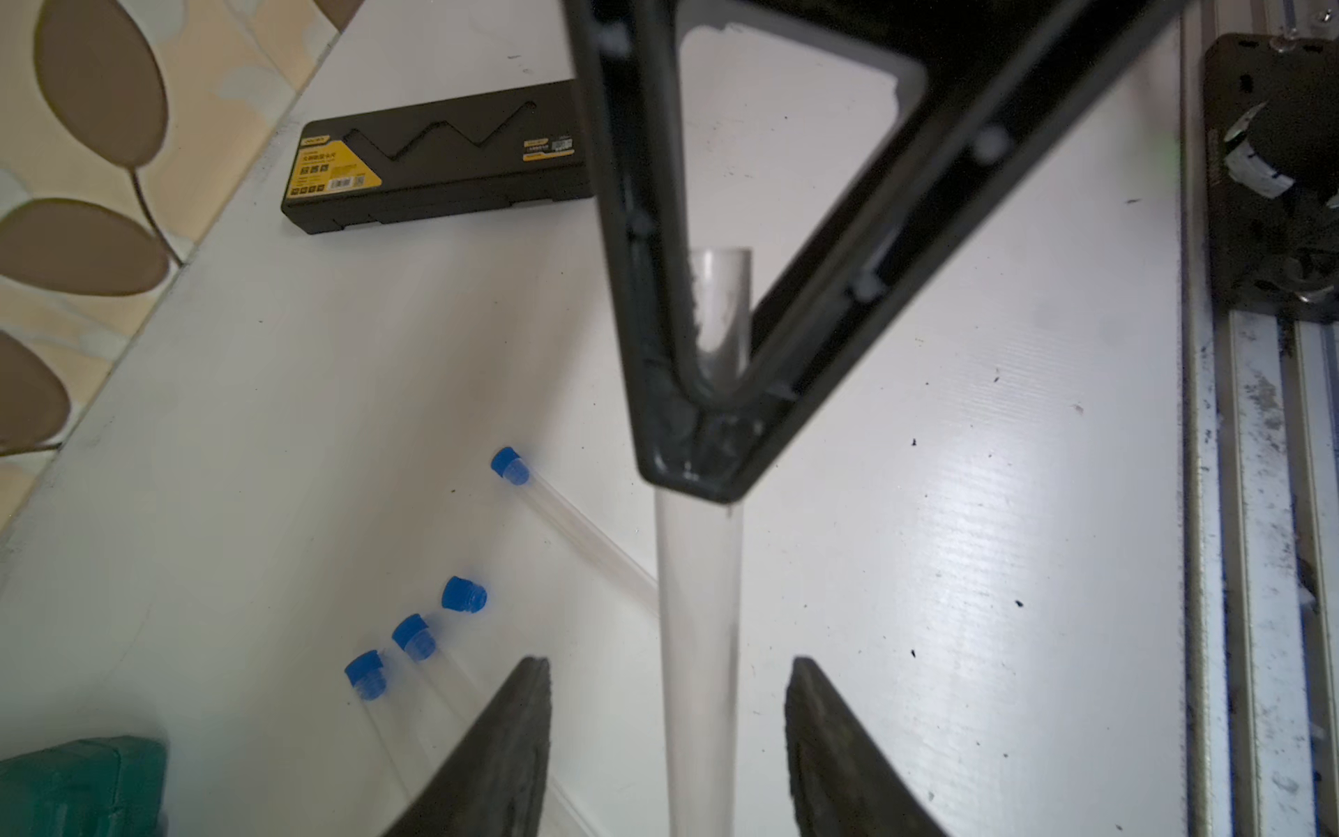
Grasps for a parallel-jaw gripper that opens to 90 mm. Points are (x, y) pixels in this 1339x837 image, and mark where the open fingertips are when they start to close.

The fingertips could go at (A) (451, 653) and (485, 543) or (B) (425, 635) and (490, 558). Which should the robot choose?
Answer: A

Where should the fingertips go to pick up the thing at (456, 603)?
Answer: [[455, 632], [482, 561]]

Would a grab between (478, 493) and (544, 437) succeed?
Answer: Yes

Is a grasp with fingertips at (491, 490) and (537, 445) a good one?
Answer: Yes

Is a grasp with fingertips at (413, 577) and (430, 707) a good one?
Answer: Yes

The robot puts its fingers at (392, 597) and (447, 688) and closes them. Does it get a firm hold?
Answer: Yes

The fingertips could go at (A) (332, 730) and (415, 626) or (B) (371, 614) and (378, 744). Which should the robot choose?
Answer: B

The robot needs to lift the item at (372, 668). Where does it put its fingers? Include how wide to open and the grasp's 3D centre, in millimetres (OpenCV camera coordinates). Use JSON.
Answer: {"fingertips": [[370, 621], [379, 737]], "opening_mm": 56, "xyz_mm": [-163, 134, 258]}

